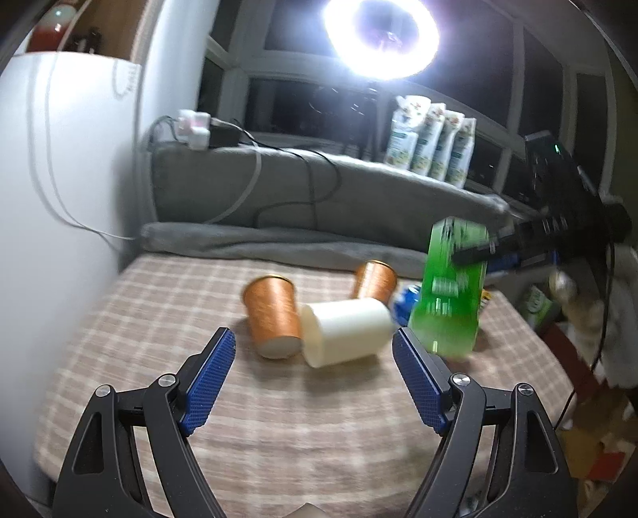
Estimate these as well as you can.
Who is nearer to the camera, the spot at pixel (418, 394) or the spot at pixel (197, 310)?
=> The closer one is the spot at pixel (418, 394).
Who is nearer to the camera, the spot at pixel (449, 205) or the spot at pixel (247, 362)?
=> The closer one is the spot at pixel (247, 362).
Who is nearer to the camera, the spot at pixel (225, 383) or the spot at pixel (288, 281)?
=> The closer one is the spot at pixel (225, 383).
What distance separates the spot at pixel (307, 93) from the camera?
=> I'd estimate 0.979 m.
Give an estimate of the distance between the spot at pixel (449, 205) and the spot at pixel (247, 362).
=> About 0.484 m apart.
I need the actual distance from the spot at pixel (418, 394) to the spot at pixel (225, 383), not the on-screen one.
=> About 0.214 m apart.
